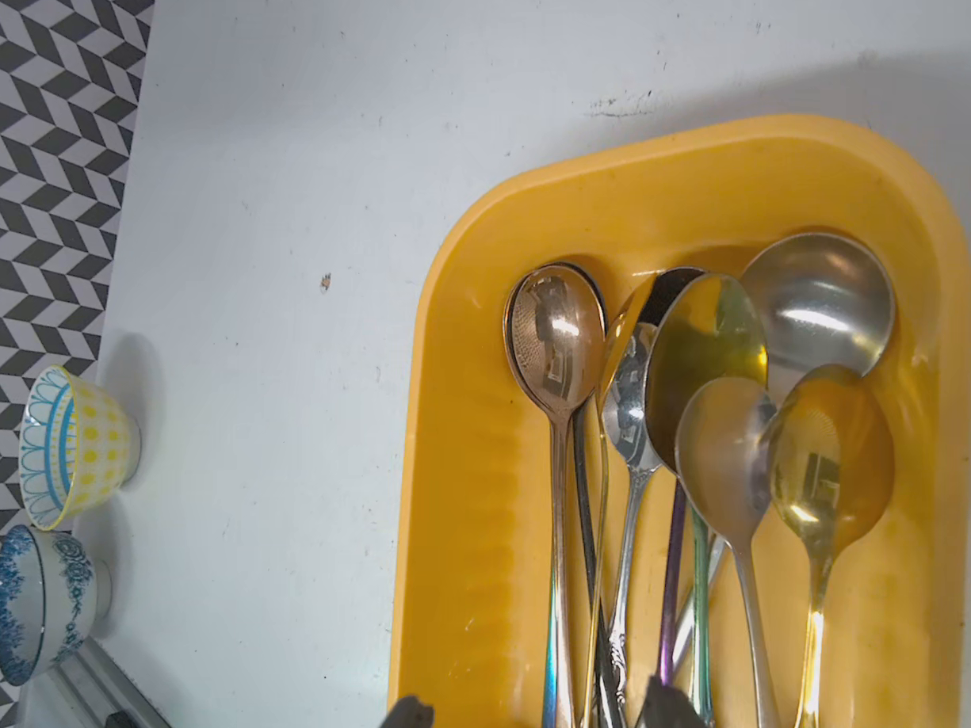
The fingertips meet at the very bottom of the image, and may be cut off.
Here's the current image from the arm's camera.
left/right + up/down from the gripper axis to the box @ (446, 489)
Left 2.2 centimeters, down 3.0 centimeters.
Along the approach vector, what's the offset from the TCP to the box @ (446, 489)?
~10.5 centimeters.
